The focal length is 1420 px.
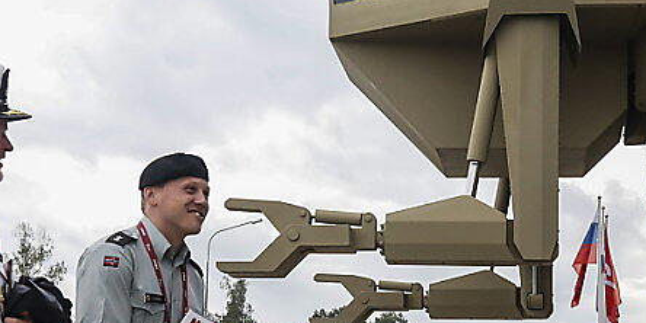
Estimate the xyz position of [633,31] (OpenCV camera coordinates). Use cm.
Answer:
(138, -58, 622)

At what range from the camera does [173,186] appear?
464 cm

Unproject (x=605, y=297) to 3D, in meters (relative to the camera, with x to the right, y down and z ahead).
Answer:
(4.31, 2.07, 21.50)

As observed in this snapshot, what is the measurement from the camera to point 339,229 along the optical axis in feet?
18.7

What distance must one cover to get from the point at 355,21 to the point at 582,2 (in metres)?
1.16

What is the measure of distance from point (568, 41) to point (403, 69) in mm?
938

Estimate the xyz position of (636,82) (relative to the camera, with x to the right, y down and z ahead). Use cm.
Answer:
(140, -35, 630)

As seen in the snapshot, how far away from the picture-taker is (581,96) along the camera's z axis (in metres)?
6.45

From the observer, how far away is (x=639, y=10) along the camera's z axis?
19.6 ft

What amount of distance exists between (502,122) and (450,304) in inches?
38.1

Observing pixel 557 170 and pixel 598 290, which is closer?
pixel 557 170

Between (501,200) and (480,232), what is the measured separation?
1.63ft

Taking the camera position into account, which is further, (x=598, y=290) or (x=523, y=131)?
(x=598, y=290)

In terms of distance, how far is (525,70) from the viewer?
5.88 m

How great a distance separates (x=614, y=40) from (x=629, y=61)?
0.45 feet

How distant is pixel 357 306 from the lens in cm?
665

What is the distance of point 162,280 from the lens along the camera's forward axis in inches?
181

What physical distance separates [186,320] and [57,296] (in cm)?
39

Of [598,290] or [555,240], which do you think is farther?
[598,290]

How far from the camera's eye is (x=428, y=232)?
5.61 meters

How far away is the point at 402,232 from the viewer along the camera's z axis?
562cm
